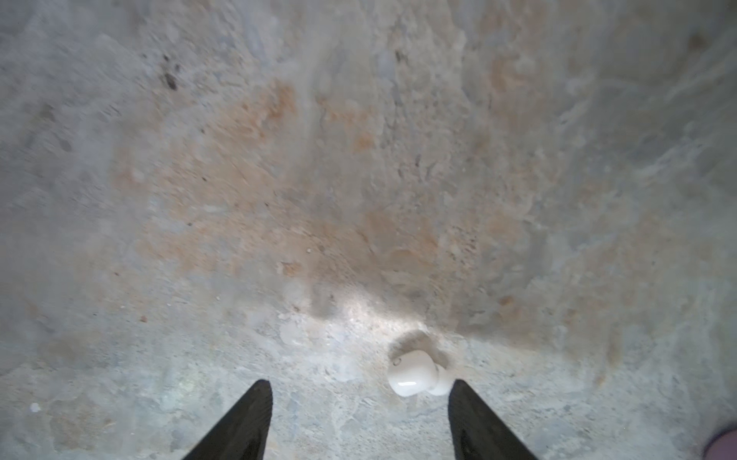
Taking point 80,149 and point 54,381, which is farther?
point 54,381

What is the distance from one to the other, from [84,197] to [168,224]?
42 mm

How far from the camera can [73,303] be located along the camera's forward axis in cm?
13.9

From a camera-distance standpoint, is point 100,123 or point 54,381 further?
point 54,381

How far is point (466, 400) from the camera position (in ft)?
0.26

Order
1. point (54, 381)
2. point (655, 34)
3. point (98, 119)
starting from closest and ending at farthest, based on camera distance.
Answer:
point (655, 34), point (98, 119), point (54, 381)

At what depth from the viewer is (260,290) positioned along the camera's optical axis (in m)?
0.12

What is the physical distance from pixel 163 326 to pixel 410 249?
133 millimetres

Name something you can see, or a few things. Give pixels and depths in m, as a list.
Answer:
- earbud [413,376]: 0.120 m

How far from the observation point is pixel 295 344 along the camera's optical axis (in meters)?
0.13

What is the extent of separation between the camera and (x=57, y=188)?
12.1 cm

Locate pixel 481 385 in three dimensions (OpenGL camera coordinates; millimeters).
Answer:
(59, -62, -121)

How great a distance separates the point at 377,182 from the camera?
10.3 cm

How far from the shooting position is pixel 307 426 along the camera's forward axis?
5.58 inches

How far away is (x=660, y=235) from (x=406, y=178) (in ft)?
0.31

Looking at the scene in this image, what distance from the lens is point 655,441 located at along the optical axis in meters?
0.12

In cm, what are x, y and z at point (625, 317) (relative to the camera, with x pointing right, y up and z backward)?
(10.9, -2.8, -10.5)

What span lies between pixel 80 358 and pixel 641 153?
282mm
